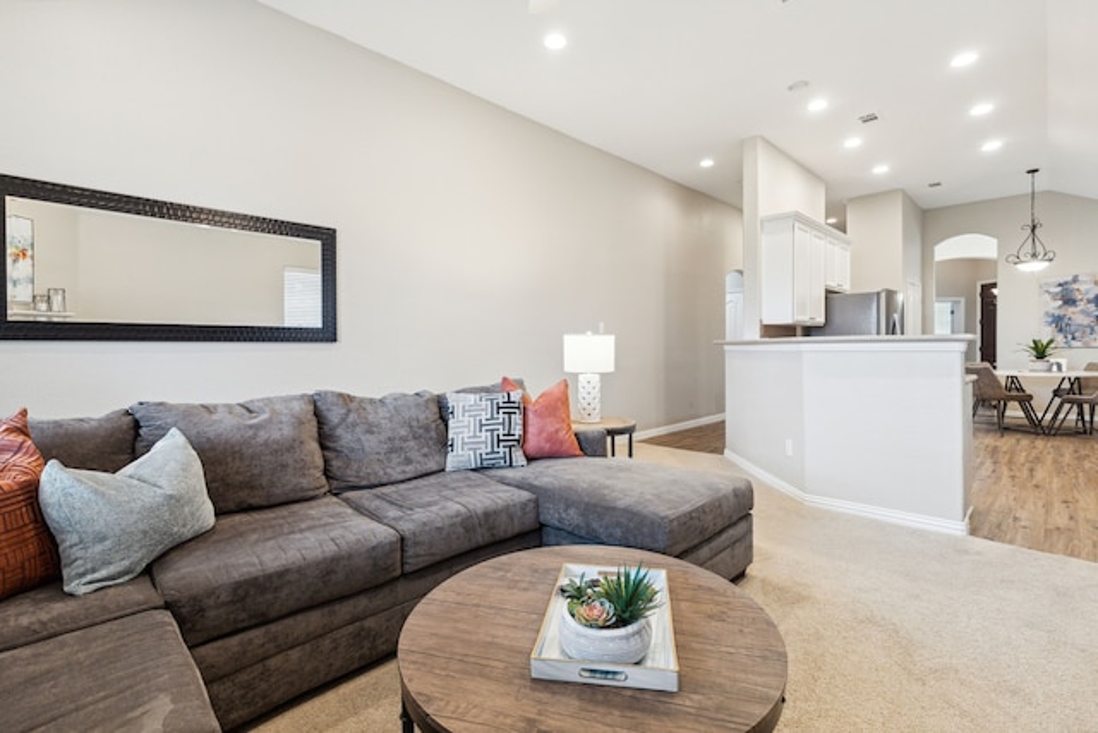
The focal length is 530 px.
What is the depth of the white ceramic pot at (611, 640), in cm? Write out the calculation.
Opposite edges: (559, 631), (651, 643)
Real span ~ 18.9 cm
Span in the image = sqrt((651 - 559)**2 + (643 - 631)**2) = 93 px
Distance = focal length * real span / span in the image = 530 * 18.9 / 93 = 107.7 cm
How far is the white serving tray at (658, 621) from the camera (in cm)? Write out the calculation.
Opposite edges: (529, 654), (677, 654)
Real span ~ 29.6 cm
Span in the image = 677 - 529 = 148 px
Distance = focal length * real span / span in the image = 530 * 29.6 / 148 = 106.0 cm
